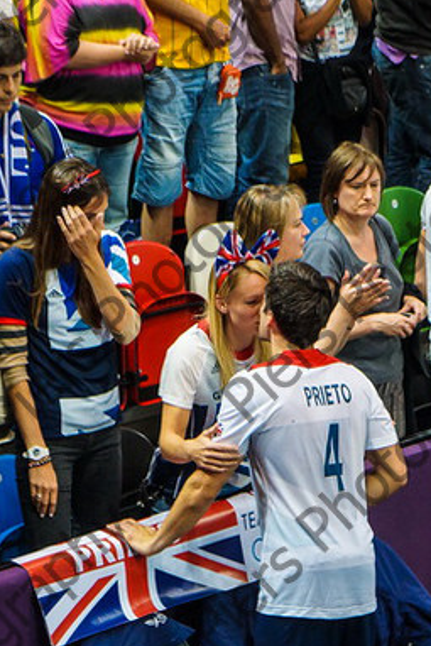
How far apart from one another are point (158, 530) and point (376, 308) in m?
1.51

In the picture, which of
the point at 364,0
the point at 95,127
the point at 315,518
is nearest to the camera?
the point at 315,518

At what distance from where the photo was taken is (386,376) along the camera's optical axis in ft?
22.2

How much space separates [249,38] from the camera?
883 cm

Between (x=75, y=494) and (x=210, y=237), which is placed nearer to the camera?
(x=75, y=494)

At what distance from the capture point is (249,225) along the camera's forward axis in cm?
644

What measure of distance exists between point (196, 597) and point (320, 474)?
31.8 inches

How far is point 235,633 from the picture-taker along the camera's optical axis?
6013 millimetres

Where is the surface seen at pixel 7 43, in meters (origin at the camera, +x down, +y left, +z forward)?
(-0.95, 0.71, 6.39)

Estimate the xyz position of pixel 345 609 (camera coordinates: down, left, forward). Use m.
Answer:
(0.86, -0.39, 5.44)

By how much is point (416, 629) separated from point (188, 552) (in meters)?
0.99

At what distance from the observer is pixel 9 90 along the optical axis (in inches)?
253

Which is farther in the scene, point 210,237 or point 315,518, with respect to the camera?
point 210,237

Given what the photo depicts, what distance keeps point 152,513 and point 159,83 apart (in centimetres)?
266

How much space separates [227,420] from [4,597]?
0.89 m

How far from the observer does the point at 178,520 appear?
5649 mm

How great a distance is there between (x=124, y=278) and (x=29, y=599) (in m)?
1.17

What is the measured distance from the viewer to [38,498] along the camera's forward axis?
6112mm

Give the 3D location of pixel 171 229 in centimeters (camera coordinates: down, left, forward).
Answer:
(-45, 21, 884)

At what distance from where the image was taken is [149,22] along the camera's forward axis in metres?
7.82

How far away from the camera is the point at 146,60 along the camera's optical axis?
25.3ft

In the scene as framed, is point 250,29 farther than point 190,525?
Yes

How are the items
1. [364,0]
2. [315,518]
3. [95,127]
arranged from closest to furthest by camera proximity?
[315,518] → [95,127] → [364,0]
